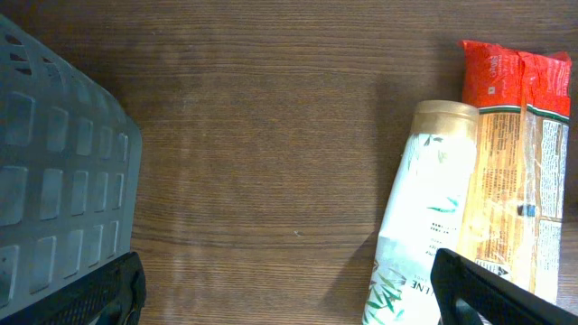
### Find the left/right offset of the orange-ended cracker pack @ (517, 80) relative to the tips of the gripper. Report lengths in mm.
Right by 180 mm.

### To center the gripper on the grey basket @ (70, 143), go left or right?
Left.

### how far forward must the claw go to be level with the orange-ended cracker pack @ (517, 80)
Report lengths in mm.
164 mm.

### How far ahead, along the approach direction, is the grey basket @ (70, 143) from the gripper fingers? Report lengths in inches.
3.4 in.

